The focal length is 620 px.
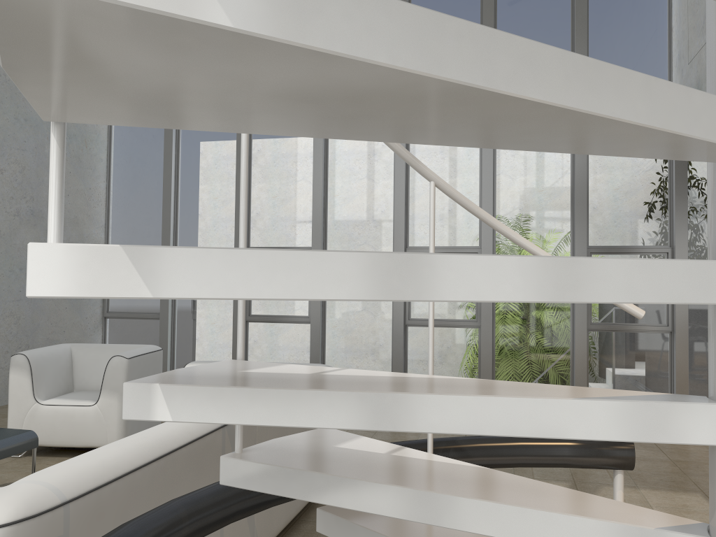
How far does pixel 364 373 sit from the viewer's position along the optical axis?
1148 millimetres

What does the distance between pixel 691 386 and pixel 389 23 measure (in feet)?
21.2

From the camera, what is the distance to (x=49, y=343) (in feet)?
21.5

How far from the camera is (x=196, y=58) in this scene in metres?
0.50

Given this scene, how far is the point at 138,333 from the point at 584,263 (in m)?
7.22

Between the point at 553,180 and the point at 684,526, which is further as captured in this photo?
the point at 553,180

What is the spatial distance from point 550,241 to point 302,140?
2917mm

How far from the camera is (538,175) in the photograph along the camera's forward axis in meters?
6.39

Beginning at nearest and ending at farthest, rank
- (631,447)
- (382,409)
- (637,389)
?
(382,409)
(631,447)
(637,389)

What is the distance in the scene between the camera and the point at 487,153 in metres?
6.40

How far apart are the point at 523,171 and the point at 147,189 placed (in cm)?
434

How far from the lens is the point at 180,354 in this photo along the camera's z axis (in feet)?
23.7

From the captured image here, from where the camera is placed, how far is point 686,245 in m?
5.94

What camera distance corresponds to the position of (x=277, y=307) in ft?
22.9

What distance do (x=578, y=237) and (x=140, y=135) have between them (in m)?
5.15

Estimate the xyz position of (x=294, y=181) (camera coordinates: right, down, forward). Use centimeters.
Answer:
(-72, -98, 699)

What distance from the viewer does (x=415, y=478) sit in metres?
1.17

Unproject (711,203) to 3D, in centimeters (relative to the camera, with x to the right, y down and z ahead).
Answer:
(52, -10, 92)

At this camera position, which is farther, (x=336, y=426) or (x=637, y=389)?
(x=637, y=389)

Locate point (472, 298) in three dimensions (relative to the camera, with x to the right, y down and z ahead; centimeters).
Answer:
(14, 4, 76)

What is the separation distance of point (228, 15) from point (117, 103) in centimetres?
24

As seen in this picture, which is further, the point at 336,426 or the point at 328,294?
the point at 336,426

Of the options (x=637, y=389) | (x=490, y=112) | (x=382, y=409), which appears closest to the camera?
(x=490, y=112)
